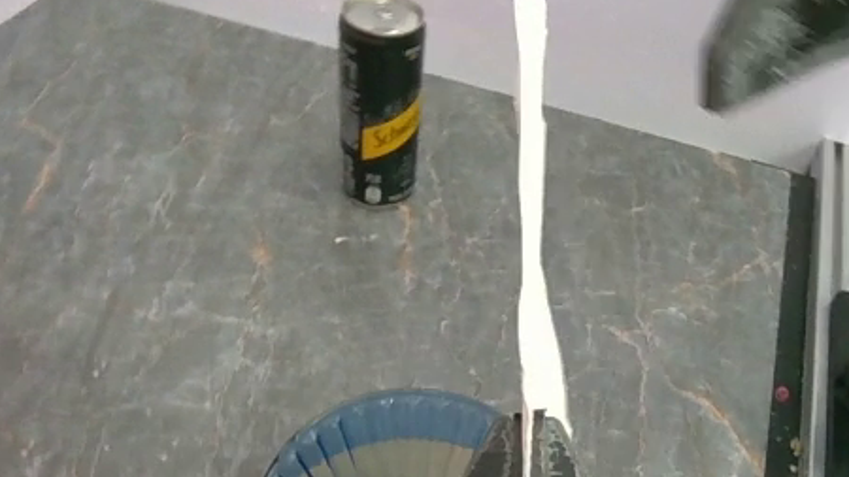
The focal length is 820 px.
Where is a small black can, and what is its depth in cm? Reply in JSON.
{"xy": [382, 17], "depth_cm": 52.1}
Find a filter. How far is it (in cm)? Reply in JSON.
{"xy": [372, 462], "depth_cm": 28.7}
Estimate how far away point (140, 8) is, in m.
0.75
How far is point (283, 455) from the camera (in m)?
0.26
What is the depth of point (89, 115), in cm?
64.6
